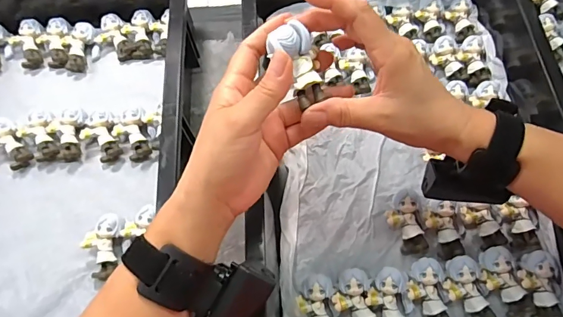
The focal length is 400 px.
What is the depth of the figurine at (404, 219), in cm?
39.4
